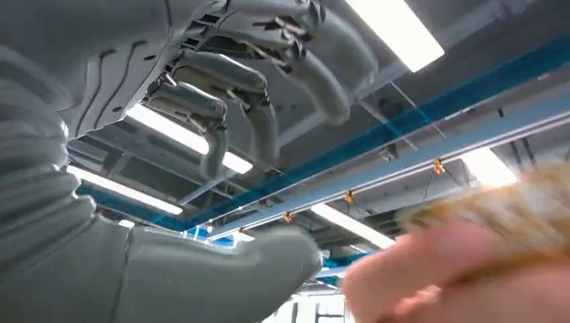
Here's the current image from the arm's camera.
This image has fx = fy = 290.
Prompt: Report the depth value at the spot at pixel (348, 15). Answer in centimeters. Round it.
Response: 175 centimeters

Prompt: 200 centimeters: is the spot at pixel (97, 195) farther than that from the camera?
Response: yes

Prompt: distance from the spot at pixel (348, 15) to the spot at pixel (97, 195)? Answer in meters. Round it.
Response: 4.09 meters

